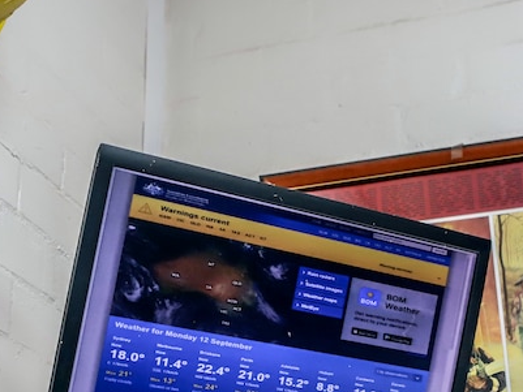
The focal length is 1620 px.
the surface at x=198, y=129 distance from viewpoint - 281 centimetres
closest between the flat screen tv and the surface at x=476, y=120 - The flat screen tv
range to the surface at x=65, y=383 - 207 centimetres
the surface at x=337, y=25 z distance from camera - 279 centimetres
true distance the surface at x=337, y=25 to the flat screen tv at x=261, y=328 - 79 centimetres
